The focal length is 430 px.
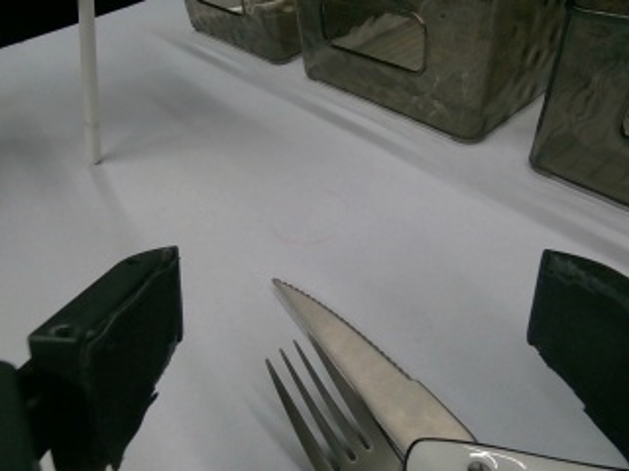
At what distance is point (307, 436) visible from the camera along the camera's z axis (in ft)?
0.45

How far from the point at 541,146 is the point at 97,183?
0.25 metres

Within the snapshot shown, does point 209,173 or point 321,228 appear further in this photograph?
point 209,173

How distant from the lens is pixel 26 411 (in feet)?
0.18

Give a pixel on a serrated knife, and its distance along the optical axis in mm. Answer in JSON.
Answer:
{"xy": [368, 369], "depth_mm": 151}

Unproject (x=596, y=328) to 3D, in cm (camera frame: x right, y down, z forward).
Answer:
(4.9, 1.6, 7.4)

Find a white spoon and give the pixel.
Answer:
[486, 458]

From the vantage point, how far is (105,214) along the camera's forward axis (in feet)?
0.78

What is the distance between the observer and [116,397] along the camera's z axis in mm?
67

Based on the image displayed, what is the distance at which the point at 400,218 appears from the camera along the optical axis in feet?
0.67

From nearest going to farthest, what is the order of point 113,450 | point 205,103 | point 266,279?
point 113,450, point 266,279, point 205,103

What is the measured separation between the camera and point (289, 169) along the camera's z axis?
24.1cm

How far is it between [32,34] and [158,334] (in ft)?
1.94

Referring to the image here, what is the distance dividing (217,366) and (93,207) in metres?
0.14

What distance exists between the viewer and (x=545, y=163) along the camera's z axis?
206 mm

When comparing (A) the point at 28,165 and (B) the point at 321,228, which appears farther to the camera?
(A) the point at 28,165

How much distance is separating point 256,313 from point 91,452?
11.3 cm

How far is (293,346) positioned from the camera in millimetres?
163

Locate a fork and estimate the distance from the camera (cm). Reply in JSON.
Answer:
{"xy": [313, 413], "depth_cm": 14.3}

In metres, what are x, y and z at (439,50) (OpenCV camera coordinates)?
(0.063, -0.093, 0.214)
